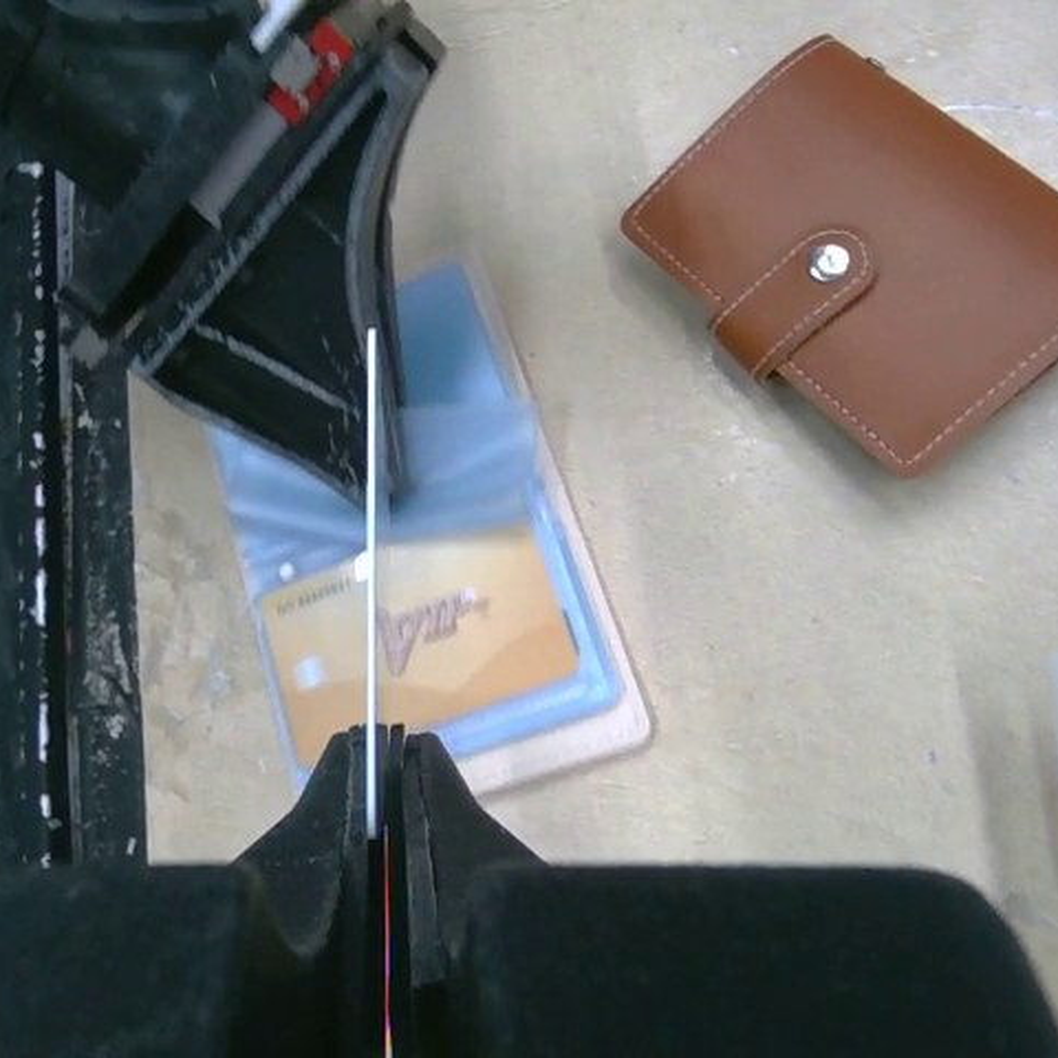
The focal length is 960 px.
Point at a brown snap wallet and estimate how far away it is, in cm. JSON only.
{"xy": [902, 274], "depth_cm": 23.2}
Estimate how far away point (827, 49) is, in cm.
25.1
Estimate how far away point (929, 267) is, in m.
0.230
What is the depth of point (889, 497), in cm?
24.4
